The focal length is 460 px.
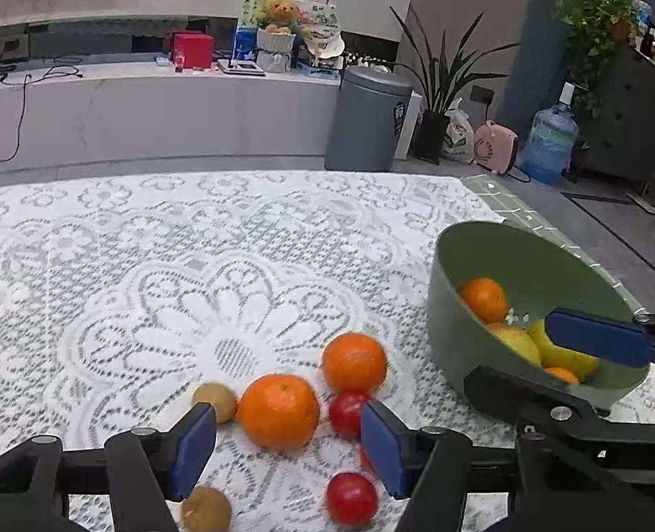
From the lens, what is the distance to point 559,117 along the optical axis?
2.127 meters

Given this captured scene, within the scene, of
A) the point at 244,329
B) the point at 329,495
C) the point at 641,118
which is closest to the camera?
the point at 329,495

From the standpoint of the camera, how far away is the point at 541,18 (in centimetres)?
205.1

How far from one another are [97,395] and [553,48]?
279.5cm

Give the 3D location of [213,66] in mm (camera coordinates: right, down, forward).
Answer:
(-404, -745, 1526)

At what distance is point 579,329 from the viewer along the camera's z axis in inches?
6.77

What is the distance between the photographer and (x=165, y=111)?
1415 mm

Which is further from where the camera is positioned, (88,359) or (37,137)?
(37,137)

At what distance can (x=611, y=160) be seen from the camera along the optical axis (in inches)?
100.15

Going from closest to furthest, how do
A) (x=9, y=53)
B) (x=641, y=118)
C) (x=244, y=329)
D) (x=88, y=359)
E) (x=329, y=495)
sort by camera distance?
(x=329, y=495)
(x=88, y=359)
(x=244, y=329)
(x=9, y=53)
(x=641, y=118)

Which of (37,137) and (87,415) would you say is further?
(37,137)

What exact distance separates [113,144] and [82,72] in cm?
29.1

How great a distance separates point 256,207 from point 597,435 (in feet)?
1.395

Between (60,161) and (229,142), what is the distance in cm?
60.9

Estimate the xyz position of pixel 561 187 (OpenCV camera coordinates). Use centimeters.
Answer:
(135.1, -47.0, 234.4)

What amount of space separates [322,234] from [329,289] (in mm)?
93

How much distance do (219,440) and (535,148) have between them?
8.040 feet

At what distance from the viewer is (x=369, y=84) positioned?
4.759ft

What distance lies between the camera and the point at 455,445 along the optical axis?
9.6cm

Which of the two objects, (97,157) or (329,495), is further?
(97,157)

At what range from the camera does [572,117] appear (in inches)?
87.81

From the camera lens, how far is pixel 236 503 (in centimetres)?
21.7

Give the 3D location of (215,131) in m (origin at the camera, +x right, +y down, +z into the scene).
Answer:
(-0.389, -0.483, 1.538)
